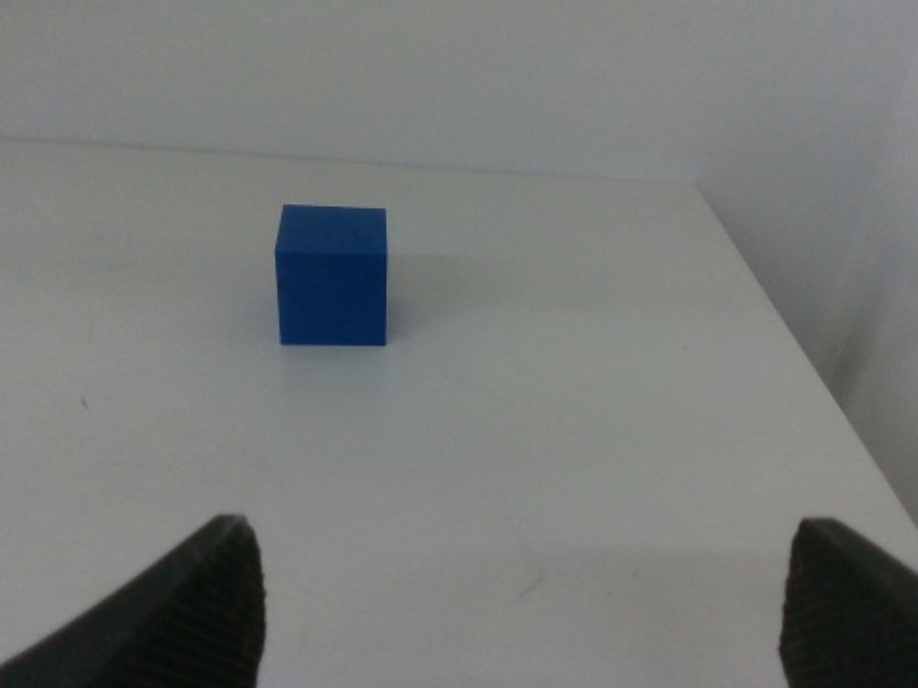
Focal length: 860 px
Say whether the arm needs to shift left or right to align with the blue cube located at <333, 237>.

The answer is left.

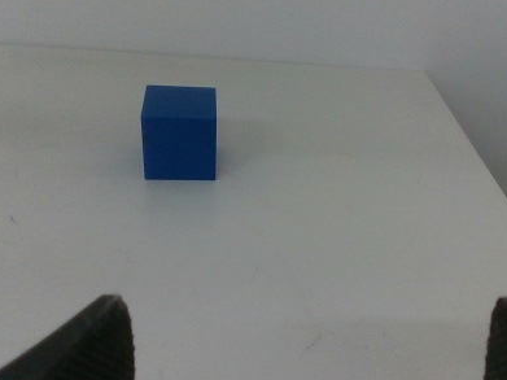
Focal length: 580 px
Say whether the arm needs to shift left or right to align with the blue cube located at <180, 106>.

The answer is left.

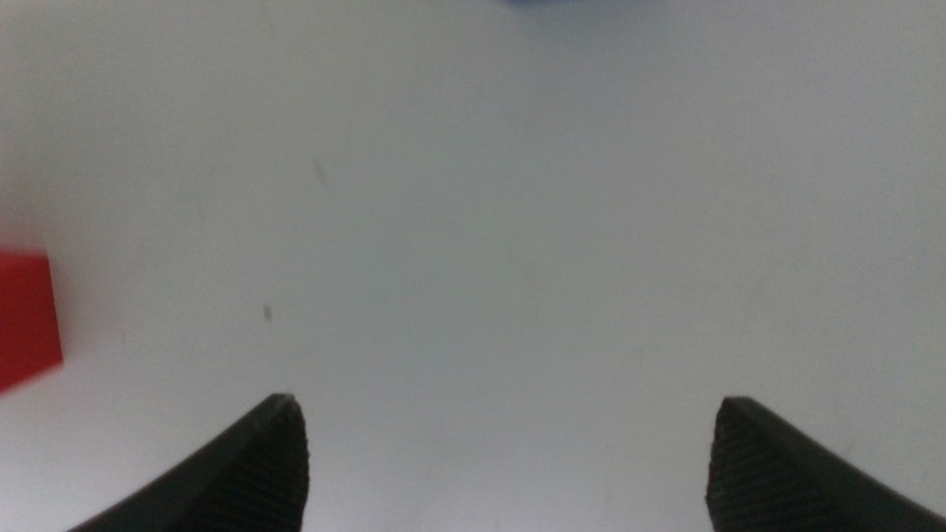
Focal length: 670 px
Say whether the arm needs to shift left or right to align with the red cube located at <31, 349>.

The answer is left.

